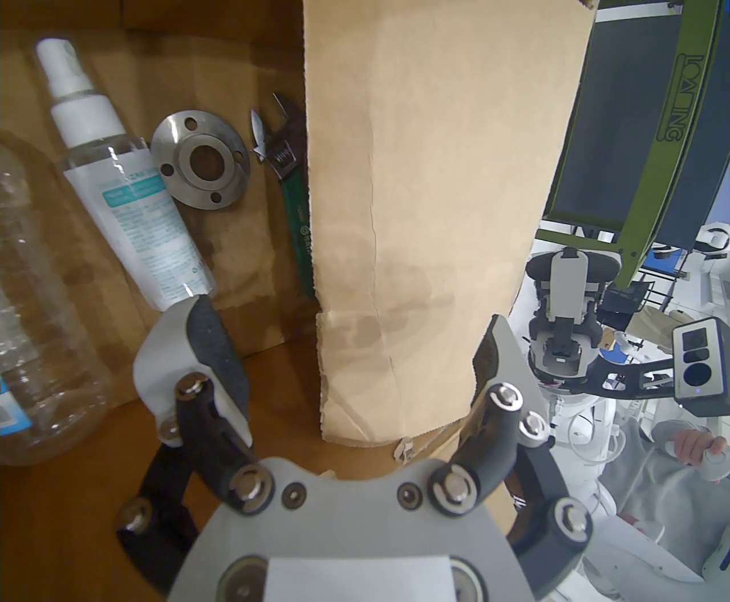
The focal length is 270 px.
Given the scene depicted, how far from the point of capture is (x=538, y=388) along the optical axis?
0.281 feet

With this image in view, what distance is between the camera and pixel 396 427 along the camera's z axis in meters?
0.171

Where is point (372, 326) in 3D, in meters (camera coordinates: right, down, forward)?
(0.009, 0.012, 0.140)

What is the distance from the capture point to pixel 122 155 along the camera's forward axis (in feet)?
0.399

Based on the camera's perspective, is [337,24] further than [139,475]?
No

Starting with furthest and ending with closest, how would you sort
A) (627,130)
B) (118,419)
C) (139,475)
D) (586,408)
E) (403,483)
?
(627,130) > (586,408) > (118,419) > (139,475) > (403,483)

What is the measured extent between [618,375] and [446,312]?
0.227 m

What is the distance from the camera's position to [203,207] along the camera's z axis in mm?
175

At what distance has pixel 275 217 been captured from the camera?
0.213 meters

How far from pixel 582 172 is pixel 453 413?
1.121 m

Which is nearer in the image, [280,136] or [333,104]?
[333,104]

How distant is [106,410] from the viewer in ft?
0.595

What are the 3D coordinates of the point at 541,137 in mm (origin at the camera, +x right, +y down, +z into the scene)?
(91, -80, 126)

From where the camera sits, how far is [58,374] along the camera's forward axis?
0.158 m

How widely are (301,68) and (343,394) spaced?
21.7cm

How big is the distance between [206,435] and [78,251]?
15.4 centimetres

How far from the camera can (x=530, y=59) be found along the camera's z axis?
0.106m

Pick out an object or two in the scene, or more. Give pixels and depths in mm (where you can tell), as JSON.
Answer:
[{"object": "green-handled wrench", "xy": [287, 171], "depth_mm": 197}, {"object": "big clear plastic bottle", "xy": [33, 318]}, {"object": "round metal flange", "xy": [201, 160], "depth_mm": 166}, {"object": "spray bottle", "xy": [122, 188], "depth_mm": 126}]
